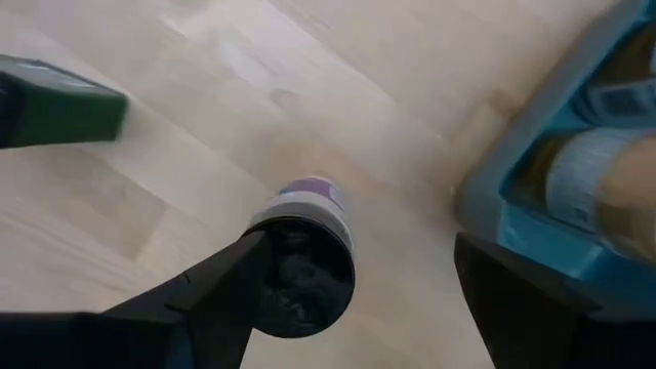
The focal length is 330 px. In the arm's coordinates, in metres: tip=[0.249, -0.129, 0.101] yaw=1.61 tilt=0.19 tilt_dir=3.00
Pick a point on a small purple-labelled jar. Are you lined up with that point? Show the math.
Small purple-labelled jar: at (305, 255)
Going straight down, the gripper lands at: (344, 193)
Offset right in the image ≈ -0.019 m
Offset up in the image ≈ -0.004 m
Image right, in the arm's axes = (cos(yaw), sin(yaw)) = (cos(1.61), sin(1.61)) = (-0.039, 0.999)
Image up, in the arm's axes = (-sin(yaw), cos(yaw)) = (-0.999, -0.039)
Move = offset right × image right + offset up × image up = -0.019 × (-0.039, 0.999) + (-0.004) × (-0.999, -0.039) = (0.005, -0.019) m
Goal = tip + move = (0.249, -0.129) + (0.005, -0.019) = (0.254, -0.148) m
Distance to move = √(0.005² + (-0.019)²) = 0.01965 m
Lined up (within 0.02 m)? 0.01965 < 0.02, so yes
